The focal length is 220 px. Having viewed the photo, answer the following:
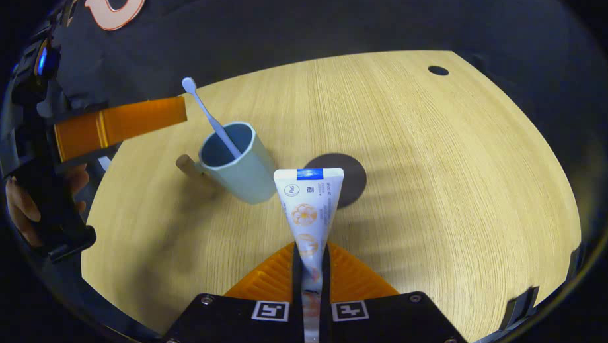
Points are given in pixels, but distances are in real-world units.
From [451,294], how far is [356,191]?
21.0 cm

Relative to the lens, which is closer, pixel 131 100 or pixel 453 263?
pixel 453 263

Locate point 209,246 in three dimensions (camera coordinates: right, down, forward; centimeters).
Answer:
(-14.2, 12.8, 28.8)

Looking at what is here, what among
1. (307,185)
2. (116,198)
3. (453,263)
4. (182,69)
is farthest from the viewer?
(182,69)

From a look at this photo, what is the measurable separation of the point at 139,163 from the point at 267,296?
574 mm

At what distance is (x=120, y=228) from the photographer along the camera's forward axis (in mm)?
341

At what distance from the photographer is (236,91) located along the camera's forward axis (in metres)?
0.54

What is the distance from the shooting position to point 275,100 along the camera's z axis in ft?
1.54

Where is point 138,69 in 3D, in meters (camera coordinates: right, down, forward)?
(-0.543, -0.382, 0.481)

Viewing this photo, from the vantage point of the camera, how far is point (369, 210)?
273 mm

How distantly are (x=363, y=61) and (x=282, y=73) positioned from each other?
218 mm

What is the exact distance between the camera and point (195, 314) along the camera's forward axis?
60mm

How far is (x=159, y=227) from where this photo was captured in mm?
328

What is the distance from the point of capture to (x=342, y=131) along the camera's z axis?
369 millimetres

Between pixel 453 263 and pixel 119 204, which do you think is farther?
pixel 119 204

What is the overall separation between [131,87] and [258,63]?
0.50m

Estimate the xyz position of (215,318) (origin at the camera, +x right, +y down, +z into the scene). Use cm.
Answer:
(-3.4, 6.5, 6.1)

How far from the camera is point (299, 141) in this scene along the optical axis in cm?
37.7

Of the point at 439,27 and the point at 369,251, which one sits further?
the point at 439,27

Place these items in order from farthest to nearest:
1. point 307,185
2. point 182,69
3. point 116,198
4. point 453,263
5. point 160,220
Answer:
point 182,69, point 116,198, point 160,220, point 453,263, point 307,185

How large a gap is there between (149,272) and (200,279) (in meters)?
0.13

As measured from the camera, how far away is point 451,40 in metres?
0.38
